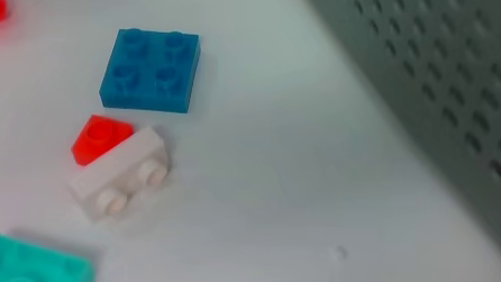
Query: To describe the blue block @ (149, 75) compared to the small red block @ (102, 134) in real life, which word is accurate, smaller or bigger?
Result: Bigger.
Query: Would placing the small red block @ (102, 134) require more free space than placing the blue block @ (149, 75)?
Result: No.
Query: To slip past the white block @ (131, 167) without contact, should the gripper travel along the left or right part of the frame?
Result: Right.
